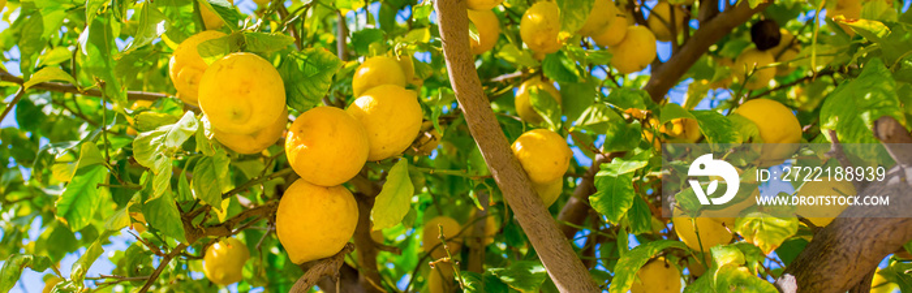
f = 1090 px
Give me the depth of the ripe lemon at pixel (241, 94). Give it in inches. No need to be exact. 35 inches.
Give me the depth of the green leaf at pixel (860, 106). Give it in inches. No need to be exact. 35 inches.
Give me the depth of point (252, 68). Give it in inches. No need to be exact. 36 inches.
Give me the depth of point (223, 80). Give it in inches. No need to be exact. 35 inches.
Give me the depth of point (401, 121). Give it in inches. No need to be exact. 40 inches.
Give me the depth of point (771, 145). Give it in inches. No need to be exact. 45 inches.
